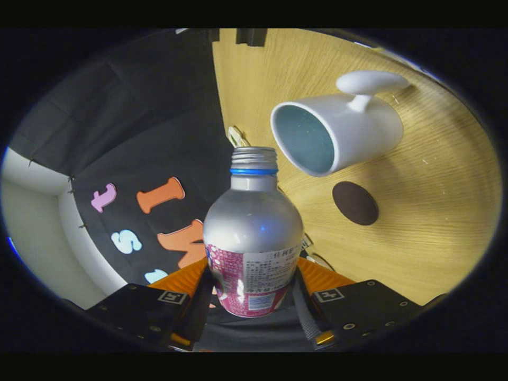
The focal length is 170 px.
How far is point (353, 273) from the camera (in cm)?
29.4
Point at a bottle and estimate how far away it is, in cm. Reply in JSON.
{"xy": [252, 221], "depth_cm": 8.7}
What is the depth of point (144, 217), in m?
0.78
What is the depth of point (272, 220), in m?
0.09
